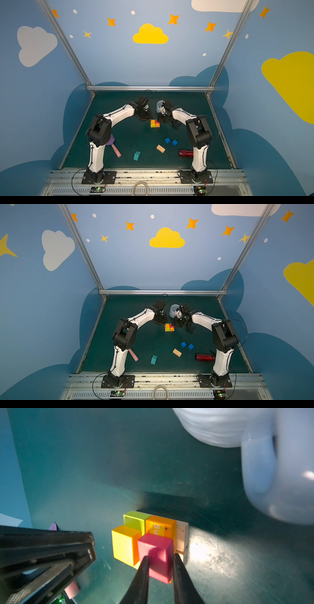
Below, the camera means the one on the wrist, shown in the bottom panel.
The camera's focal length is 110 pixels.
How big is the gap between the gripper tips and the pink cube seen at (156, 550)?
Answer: 0.014 metres.
